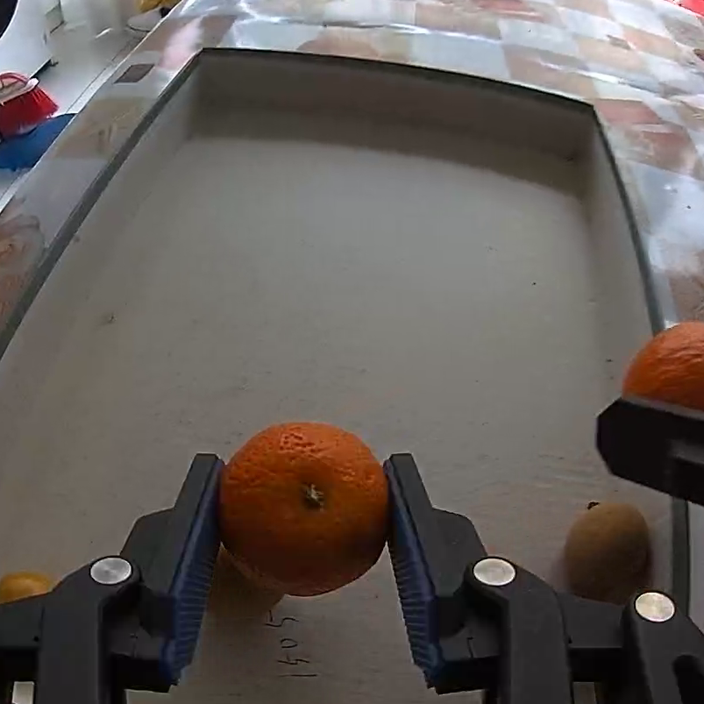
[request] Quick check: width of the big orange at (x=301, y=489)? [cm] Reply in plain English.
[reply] I'd estimate 3.4 cm.
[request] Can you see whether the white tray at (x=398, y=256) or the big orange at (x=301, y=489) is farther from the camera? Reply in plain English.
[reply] Farther: the white tray
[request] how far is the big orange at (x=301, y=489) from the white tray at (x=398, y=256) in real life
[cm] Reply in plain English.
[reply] It's about 13.4 cm.
